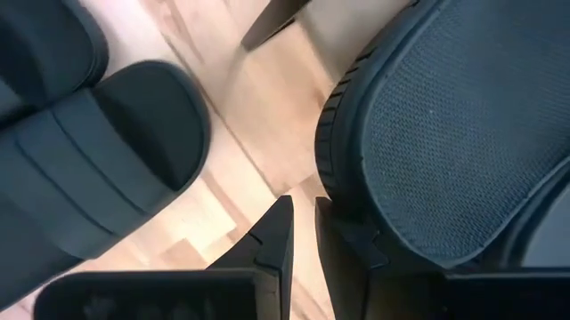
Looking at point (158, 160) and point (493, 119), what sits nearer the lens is point (493, 119).
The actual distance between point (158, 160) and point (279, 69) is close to 12.2 cm.
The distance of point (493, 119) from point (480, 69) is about 1.9 cm.
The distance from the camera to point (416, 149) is 9.5 cm.
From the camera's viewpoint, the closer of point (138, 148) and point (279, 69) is point (138, 148).
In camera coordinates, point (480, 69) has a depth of 9.8 cm.
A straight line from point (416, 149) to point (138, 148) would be 18.4 cm long.
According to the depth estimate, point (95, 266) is 25.3 cm from the camera.
